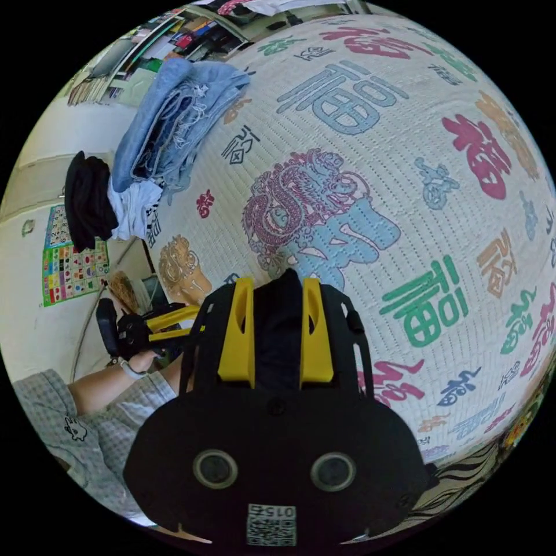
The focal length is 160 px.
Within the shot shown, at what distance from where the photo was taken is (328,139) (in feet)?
0.513

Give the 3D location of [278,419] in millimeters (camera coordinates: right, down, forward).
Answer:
(0, 43, 41)

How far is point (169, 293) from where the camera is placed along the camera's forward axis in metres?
0.389

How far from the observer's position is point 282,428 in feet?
0.125

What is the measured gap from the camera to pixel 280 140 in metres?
0.184

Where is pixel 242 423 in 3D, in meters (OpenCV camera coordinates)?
(-0.011, 0.045, 0.039)

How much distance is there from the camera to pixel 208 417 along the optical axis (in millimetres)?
40

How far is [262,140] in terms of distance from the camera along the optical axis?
0.640 ft

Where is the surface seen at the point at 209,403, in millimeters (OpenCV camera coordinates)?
(-23, 42, 44)

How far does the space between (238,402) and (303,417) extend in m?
0.022

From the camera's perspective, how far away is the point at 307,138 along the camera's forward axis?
0.550ft

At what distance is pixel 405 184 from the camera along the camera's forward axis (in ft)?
0.423

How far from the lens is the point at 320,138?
0.525 feet
